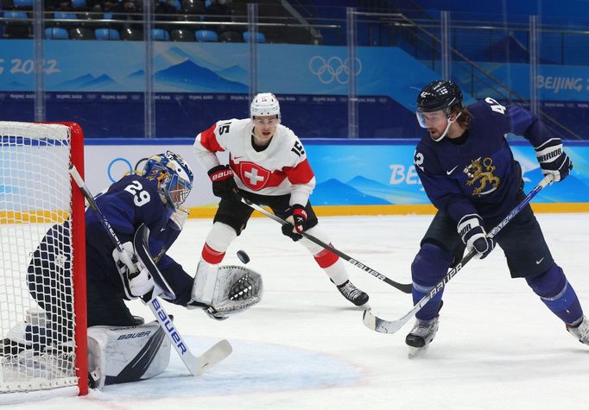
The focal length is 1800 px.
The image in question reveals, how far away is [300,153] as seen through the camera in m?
8.43

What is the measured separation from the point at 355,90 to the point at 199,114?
1579 mm

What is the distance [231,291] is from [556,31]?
499 inches

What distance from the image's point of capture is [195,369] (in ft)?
18.0

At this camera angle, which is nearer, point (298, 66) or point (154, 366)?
point (154, 366)

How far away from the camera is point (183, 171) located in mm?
5535

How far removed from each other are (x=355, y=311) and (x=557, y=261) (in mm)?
3525

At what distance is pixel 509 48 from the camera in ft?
61.6

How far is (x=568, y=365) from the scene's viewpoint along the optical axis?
19.2ft

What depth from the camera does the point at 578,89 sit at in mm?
18922

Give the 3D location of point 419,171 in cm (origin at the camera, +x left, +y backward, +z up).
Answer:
(-44, -641, 12)

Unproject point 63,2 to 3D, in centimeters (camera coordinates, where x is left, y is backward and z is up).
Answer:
(238, -1855, 209)

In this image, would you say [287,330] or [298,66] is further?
[298,66]

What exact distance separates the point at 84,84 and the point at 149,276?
38.6 ft

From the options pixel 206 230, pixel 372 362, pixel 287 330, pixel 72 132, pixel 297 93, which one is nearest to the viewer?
pixel 72 132

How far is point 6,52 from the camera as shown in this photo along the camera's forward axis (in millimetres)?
16187

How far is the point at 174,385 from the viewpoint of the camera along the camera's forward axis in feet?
17.3

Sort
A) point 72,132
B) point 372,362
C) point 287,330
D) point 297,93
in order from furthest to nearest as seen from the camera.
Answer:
point 297,93
point 287,330
point 372,362
point 72,132

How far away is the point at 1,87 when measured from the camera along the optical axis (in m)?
16.2

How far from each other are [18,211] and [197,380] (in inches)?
37.5

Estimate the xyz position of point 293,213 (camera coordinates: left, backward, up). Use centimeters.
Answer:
(1, -815, -4)

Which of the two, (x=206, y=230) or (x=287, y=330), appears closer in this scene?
(x=287, y=330)

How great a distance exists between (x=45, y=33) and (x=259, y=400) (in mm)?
11836
